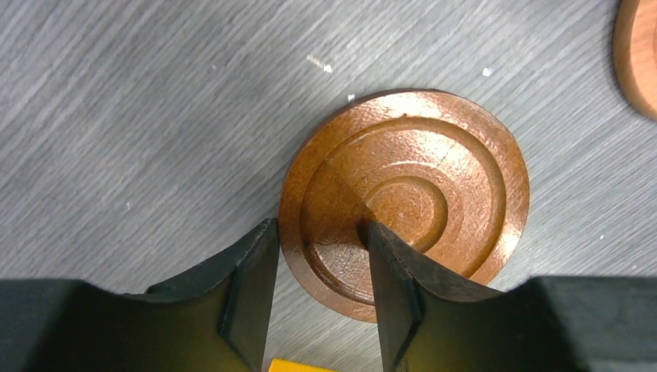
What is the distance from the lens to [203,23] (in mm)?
121

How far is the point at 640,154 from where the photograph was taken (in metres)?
0.153

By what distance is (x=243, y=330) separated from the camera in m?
0.087

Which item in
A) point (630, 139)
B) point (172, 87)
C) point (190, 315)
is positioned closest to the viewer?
point (190, 315)

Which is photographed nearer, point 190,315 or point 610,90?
point 190,315

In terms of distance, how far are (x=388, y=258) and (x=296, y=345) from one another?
0.106 metres

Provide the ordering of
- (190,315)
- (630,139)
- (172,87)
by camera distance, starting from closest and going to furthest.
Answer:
(190,315)
(172,87)
(630,139)

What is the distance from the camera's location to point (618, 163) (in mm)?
153

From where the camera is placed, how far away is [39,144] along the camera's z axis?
0.132 meters

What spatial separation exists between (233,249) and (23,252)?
0.114 meters

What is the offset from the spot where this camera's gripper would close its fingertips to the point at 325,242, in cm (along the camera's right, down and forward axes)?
(0.1, 0.6, 0.1)

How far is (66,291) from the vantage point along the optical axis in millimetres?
34

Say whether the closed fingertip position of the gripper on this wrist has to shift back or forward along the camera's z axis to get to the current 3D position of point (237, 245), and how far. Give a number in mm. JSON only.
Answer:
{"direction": "back", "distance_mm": 39}

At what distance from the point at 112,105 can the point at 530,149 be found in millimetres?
175

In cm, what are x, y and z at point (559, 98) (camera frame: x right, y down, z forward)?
(9.8, -3.8, 14.0)

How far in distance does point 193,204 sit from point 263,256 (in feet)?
0.172

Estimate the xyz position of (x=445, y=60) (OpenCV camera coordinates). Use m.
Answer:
(0.046, -0.050, 0.132)

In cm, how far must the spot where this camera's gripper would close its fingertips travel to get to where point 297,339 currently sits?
6.9

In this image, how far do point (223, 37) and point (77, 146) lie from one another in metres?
0.074

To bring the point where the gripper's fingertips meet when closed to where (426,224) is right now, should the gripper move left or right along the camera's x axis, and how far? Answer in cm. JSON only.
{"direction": "right", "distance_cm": 4.7}

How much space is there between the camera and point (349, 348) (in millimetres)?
181

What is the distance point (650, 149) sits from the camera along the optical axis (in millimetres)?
152

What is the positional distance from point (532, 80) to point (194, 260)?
16.7 centimetres

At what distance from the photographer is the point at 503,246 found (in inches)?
6.04

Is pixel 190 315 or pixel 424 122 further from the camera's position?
pixel 424 122

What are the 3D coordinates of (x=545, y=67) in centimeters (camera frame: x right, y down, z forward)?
(8.9, -4.9, 13.5)

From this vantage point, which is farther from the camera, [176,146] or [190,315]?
[176,146]
